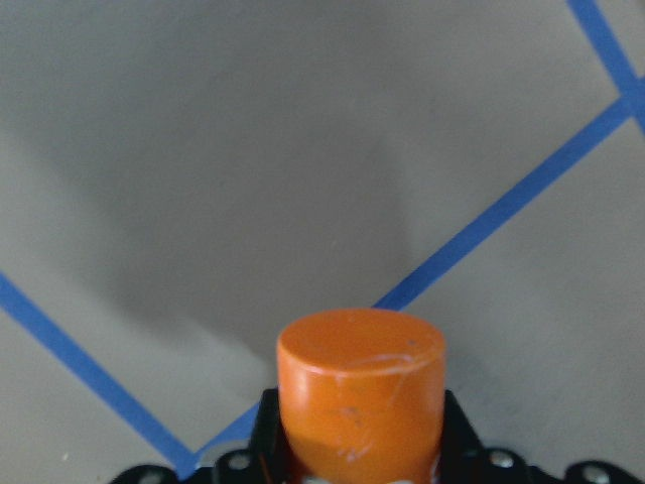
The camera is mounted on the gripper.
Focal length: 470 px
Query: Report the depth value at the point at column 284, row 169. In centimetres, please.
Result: 18.0 cm
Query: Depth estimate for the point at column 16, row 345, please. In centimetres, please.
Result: 18.0 cm
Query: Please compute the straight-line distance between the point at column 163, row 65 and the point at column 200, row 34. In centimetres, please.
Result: 1.7 cm
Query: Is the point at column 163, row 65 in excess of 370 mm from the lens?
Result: No
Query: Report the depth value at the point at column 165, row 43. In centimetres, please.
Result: 16.6 cm
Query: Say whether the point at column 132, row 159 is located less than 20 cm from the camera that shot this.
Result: Yes
